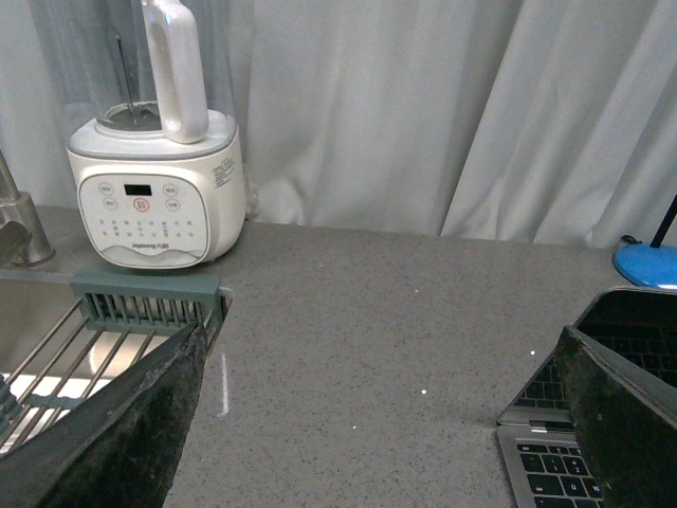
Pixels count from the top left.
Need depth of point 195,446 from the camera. About 37.4 centimeters
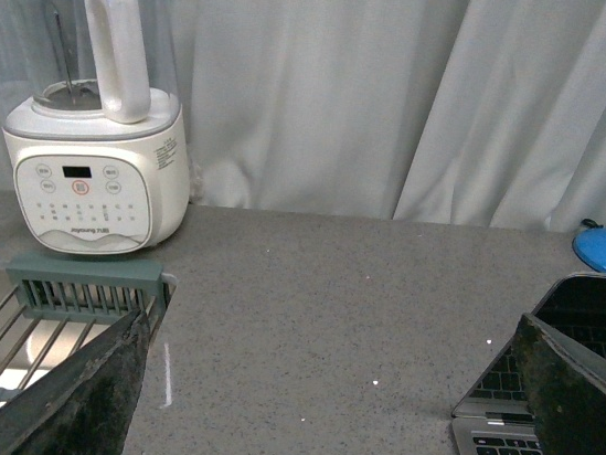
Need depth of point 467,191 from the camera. About 70.0 centimeters
